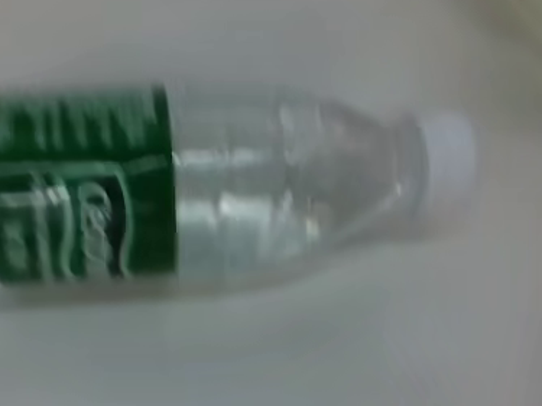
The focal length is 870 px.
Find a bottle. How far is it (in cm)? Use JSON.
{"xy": [38, 187], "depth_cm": 24.1}
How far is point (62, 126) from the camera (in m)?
0.246
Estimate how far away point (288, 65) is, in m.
0.331
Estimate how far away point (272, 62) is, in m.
0.331
